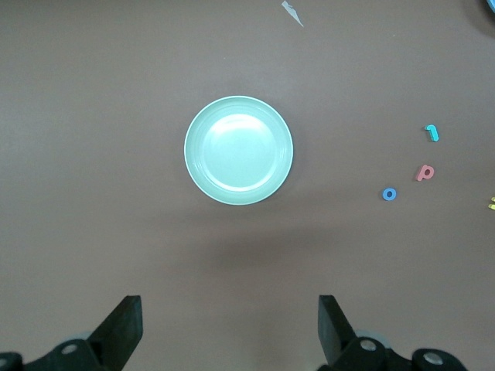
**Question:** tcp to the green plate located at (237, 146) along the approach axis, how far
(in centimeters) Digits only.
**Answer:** 40.7

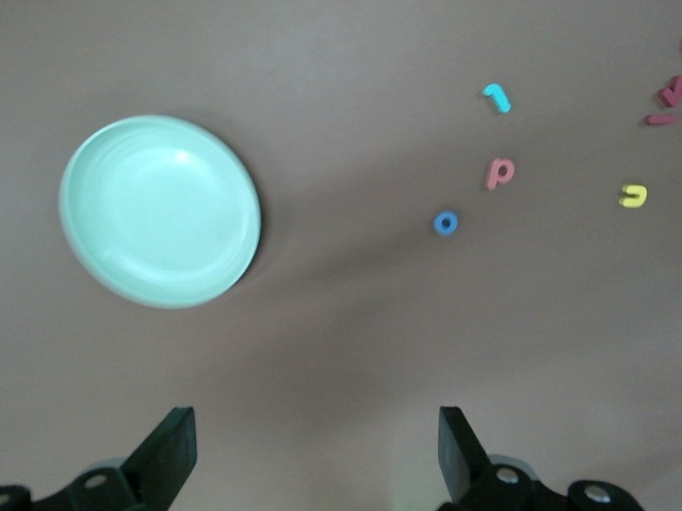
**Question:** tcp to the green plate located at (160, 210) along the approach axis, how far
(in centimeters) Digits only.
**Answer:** 28.3

